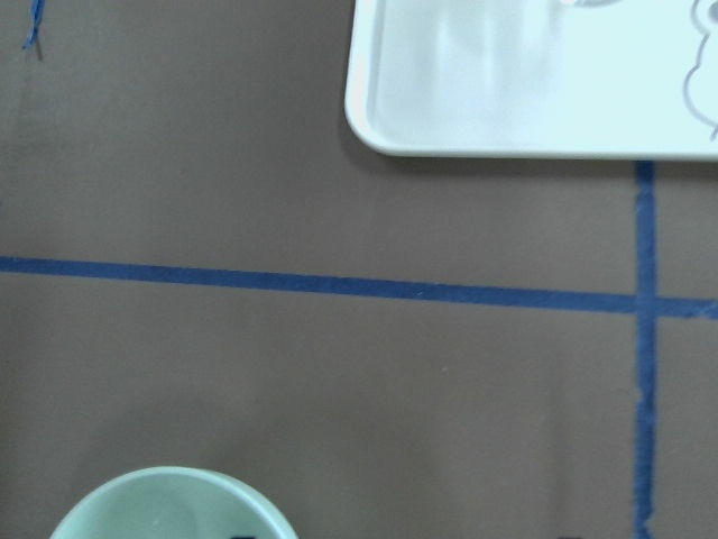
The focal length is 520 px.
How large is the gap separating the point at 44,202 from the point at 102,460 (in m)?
0.182

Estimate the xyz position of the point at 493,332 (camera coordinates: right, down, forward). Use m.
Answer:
(0.076, 0.037, 0.296)

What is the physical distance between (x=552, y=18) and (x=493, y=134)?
86 millimetres

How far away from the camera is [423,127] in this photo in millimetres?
324

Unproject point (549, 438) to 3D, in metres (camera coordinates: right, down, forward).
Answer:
(0.102, 0.092, 0.281)

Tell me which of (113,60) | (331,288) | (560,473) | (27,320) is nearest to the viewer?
(560,473)

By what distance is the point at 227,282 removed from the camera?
329 millimetres

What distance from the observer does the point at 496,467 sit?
282mm

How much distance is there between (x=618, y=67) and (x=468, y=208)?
0.125 meters

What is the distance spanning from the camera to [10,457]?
0.330m

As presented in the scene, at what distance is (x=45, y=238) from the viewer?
0.358 meters

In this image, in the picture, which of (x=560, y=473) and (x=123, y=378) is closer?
(x=560, y=473)

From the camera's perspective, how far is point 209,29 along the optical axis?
0.368 meters

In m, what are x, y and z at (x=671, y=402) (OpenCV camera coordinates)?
(0.165, 0.071, 0.274)

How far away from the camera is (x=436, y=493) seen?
28.5 cm

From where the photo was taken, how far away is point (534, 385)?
0.287 m

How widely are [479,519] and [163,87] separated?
13.51 inches

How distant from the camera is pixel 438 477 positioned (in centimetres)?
28.7

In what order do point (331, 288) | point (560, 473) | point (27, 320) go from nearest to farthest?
point (560, 473) → point (331, 288) → point (27, 320)

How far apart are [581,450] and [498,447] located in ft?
0.142

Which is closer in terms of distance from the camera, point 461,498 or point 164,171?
point 461,498

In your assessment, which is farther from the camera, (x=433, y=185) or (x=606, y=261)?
(x=433, y=185)

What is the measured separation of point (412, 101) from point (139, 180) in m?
0.191
